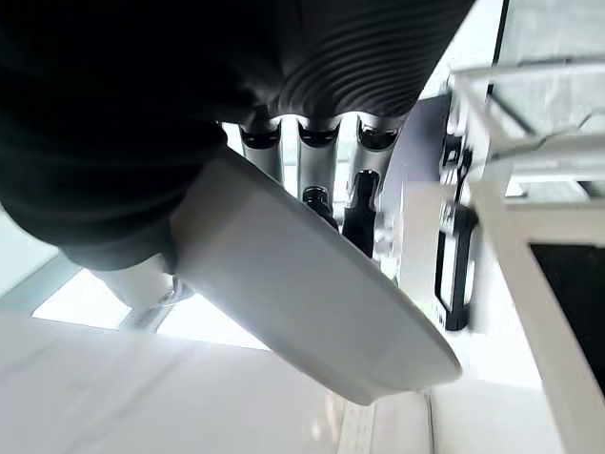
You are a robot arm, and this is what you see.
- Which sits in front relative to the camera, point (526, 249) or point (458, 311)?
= point (526, 249)
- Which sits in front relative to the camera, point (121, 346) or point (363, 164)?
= point (363, 164)
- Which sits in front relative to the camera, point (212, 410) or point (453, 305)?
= point (453, 305)
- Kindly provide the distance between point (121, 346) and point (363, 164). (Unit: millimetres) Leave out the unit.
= 1106
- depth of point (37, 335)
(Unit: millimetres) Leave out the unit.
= 1012
